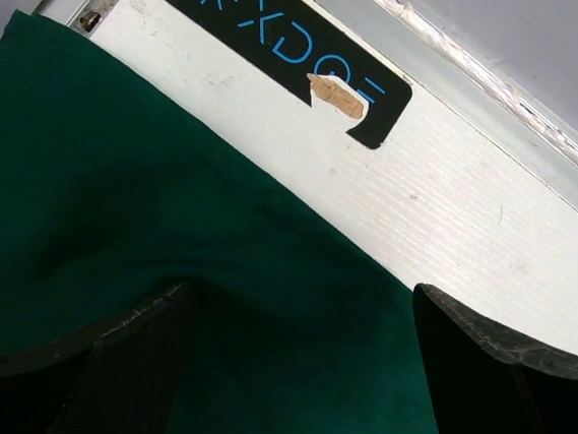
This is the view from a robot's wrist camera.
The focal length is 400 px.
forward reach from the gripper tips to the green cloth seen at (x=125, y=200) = 2.0 centimetres
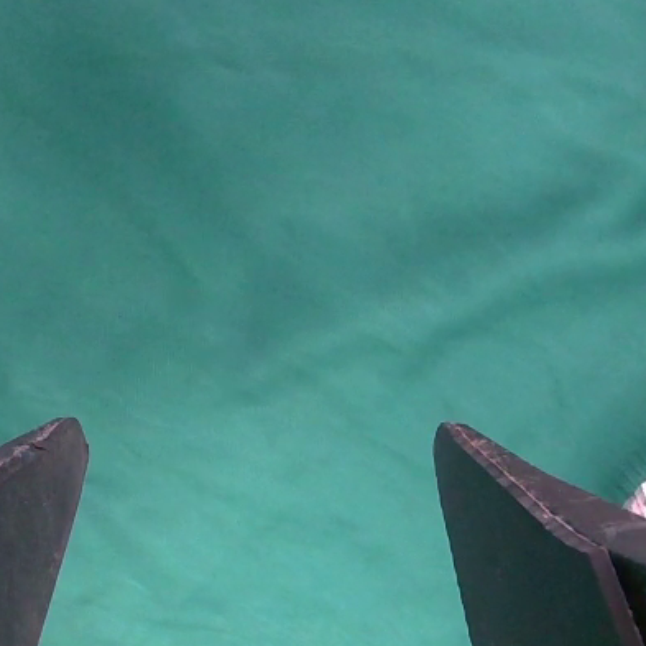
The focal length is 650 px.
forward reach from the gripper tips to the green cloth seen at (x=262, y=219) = 10.7 centimetres
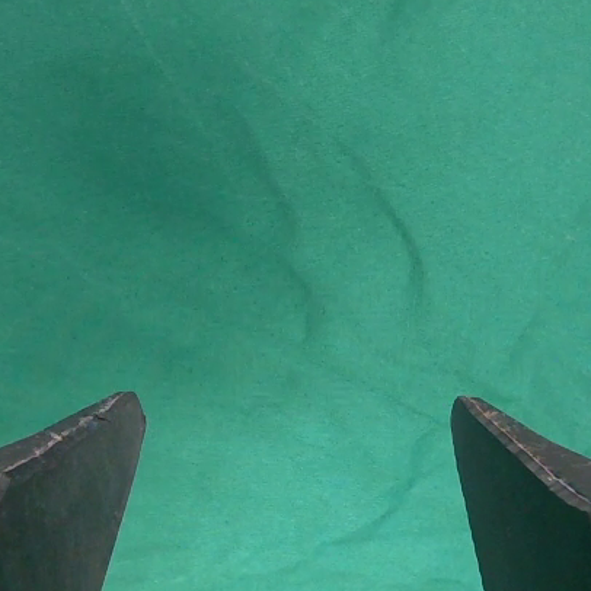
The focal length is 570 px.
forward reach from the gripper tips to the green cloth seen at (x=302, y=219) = 10.0 centimetres
